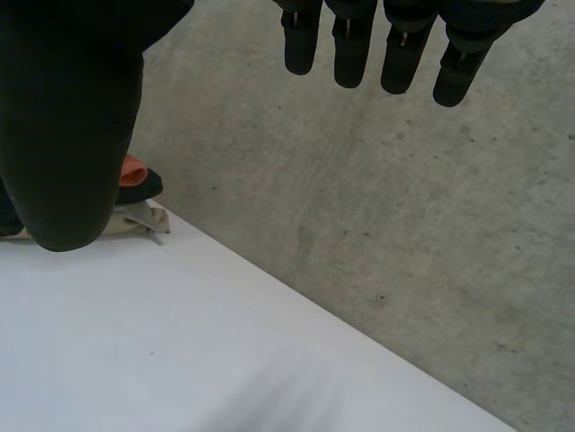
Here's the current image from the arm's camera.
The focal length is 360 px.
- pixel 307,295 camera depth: 71 cm
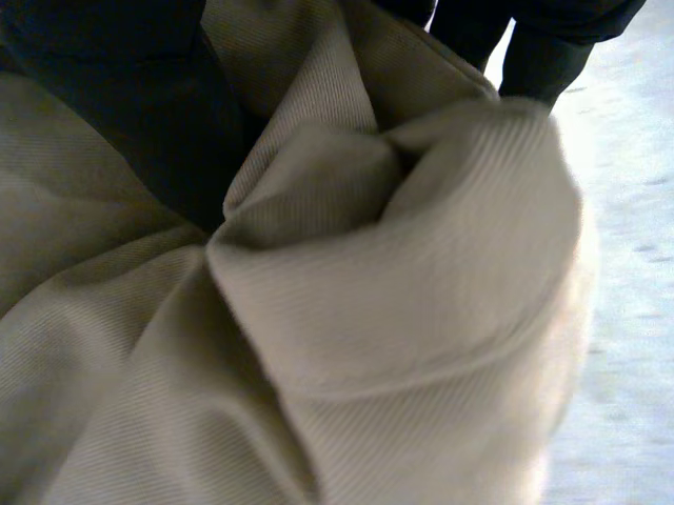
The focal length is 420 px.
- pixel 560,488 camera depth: 45 cm
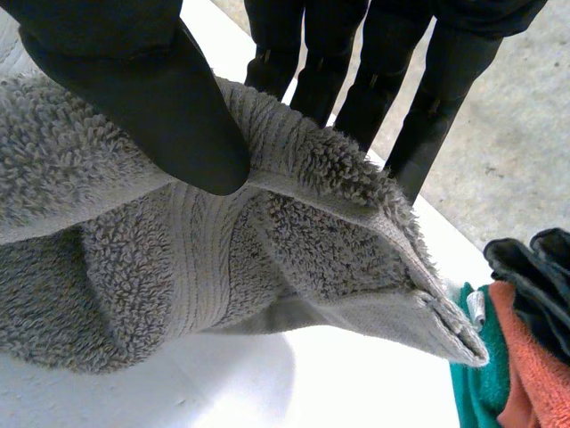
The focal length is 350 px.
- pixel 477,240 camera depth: 60 cm
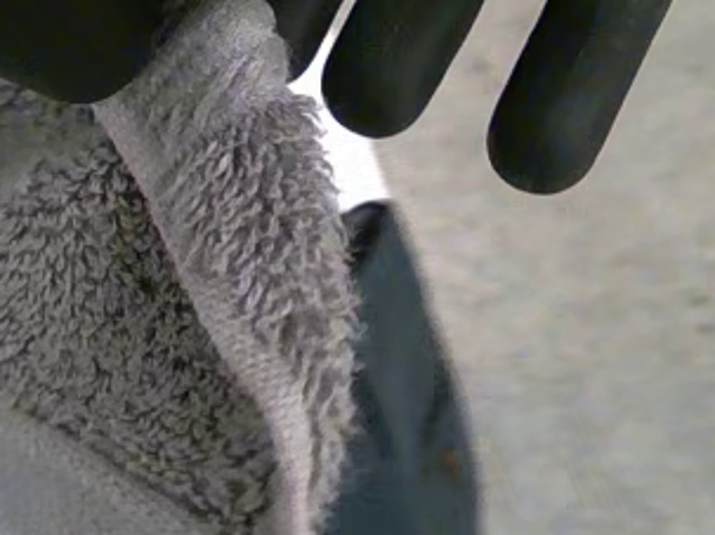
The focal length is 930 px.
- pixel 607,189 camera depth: 71 cm
